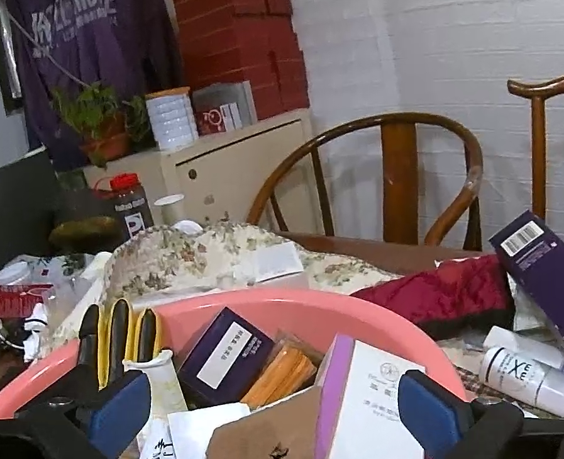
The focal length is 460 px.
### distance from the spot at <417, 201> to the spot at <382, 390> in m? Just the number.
1.21

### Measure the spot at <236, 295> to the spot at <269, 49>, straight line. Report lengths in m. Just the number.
1.21

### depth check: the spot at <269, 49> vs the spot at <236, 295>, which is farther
spot at <269, 49>

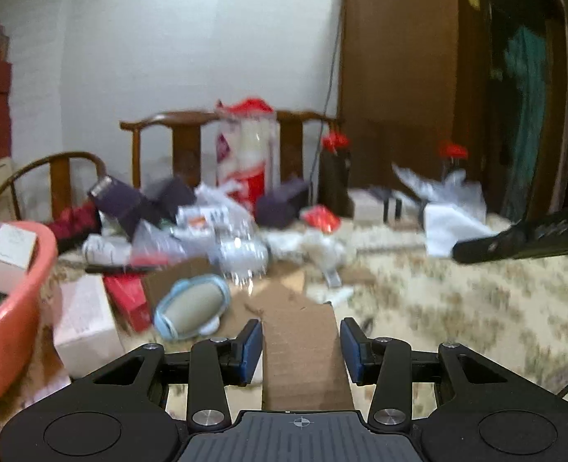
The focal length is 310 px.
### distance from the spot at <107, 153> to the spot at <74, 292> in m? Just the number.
1.26

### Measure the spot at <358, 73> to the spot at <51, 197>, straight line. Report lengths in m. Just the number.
1.55

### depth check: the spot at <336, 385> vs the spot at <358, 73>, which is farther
spot at <358, 73>

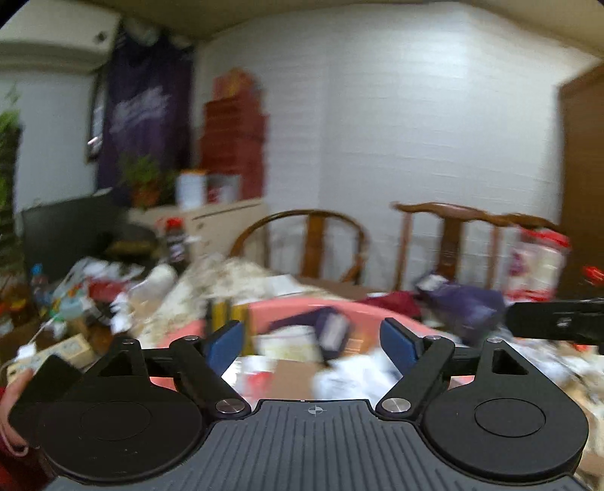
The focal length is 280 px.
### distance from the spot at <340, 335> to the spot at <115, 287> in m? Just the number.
0.52

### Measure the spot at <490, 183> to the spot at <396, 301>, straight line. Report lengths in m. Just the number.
1.12

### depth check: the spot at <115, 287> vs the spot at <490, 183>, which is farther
spot at <490, 183>

